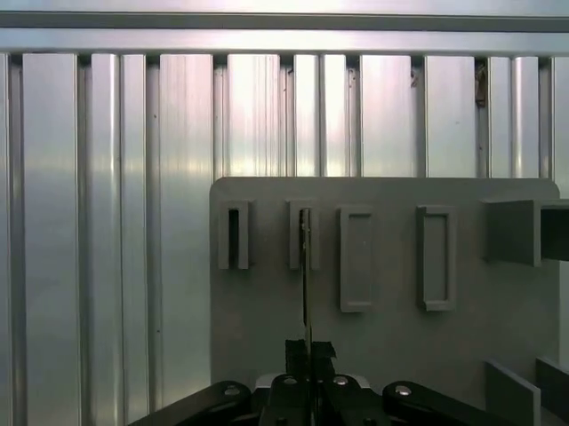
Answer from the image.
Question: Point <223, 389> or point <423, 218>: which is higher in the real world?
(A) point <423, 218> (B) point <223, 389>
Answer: B

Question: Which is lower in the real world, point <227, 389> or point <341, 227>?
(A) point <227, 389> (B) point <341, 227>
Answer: B

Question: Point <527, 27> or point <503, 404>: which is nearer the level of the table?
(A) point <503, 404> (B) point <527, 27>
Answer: B

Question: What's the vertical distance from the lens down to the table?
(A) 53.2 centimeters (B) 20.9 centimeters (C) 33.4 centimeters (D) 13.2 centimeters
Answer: B

